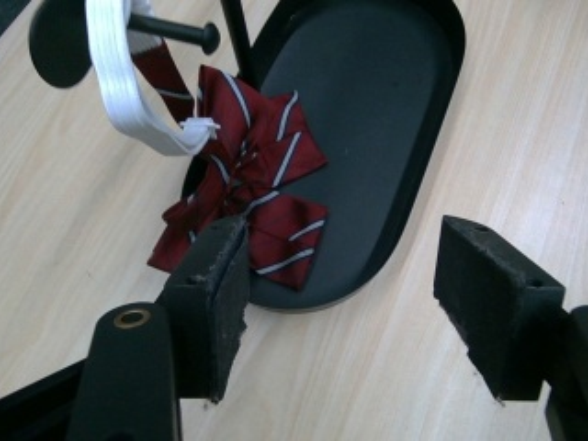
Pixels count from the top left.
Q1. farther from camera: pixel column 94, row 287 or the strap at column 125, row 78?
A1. Looks like pixel column 94, row 287.

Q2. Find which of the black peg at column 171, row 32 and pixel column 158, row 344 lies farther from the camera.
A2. That's the black peg at column 171, row 32.

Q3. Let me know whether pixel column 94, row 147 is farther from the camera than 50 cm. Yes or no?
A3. no

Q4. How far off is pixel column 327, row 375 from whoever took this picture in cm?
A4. Approximately 25.9 cm.

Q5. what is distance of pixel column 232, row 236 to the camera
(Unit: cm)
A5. Maybe 9.1 cm.

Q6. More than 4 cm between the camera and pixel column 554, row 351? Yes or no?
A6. yes

